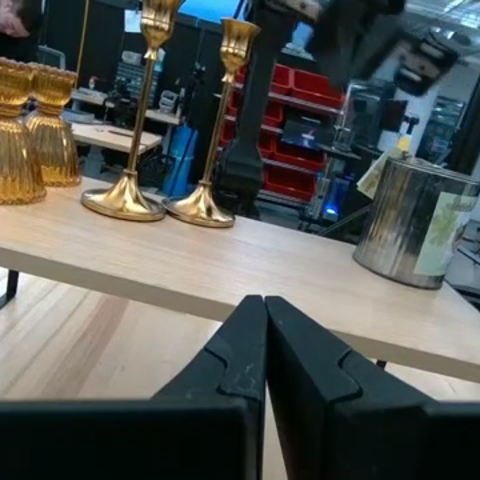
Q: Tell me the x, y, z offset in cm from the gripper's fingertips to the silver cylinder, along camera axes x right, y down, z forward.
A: (14.0, -5.3, 21.3)
